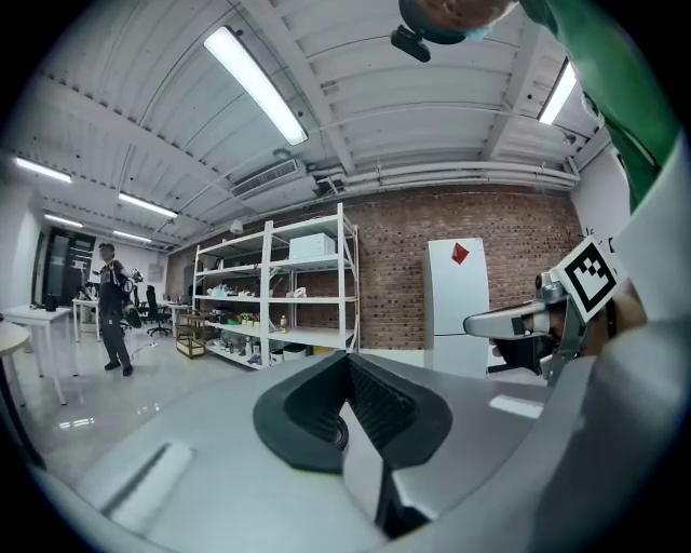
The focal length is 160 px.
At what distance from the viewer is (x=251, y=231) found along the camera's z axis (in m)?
2.914

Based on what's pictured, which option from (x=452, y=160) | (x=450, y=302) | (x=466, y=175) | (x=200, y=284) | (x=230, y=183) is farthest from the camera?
(x=200, y=284)

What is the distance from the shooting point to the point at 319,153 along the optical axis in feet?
6.111

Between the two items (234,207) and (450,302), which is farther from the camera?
(234,207)

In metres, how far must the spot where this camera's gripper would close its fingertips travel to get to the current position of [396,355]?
2.104

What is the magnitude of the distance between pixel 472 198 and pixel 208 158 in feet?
12.146

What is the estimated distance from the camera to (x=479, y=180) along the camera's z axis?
167.0 centimetres

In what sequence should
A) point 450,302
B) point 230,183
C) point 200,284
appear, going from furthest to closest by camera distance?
1. point 200,284
2. point 230,183
3. point 450,302

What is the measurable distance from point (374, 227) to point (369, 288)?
85.0 cm

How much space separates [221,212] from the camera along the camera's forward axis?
9.994 feet

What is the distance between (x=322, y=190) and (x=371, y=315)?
79.99 inches

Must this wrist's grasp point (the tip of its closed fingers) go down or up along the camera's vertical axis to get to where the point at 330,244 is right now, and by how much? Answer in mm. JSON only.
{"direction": "up", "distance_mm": 399}

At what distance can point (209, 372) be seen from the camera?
1633mm

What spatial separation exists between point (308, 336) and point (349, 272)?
3.211ft

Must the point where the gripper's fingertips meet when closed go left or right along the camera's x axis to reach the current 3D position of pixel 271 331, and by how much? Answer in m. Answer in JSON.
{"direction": "left", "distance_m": 0.900}

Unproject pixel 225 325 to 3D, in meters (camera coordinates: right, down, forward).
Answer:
(-1.758, 0.758, 2.043)

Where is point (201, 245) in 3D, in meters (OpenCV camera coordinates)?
(-3.887, -0.791, 3.574)

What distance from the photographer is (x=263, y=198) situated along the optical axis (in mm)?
2279

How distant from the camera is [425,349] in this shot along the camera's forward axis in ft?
5.498

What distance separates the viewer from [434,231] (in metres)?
1.920

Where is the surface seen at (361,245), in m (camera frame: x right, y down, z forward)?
(0.238, -0.398, 2.203)

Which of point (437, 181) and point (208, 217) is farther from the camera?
point (208, 217)

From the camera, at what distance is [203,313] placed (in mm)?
2272

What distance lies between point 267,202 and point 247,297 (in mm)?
1563

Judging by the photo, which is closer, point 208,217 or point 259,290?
point 259,290

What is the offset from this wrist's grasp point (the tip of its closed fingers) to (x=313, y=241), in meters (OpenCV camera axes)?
(-0.332, -0.411, 1.598)

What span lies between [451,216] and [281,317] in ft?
9.480
